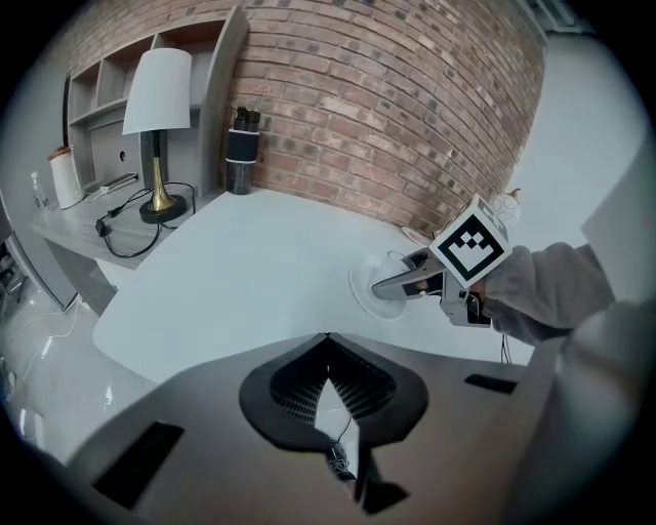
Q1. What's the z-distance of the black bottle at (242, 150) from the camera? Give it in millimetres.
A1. 339 mm

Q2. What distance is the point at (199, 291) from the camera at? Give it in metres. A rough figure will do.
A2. 0.17 m

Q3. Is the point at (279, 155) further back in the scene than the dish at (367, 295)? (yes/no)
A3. yes

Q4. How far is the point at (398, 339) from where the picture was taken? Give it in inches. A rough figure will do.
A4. 9 in

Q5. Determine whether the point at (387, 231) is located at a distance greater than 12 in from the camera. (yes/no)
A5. yes

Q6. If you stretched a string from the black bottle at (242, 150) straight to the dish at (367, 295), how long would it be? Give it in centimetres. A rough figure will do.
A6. 48 cm

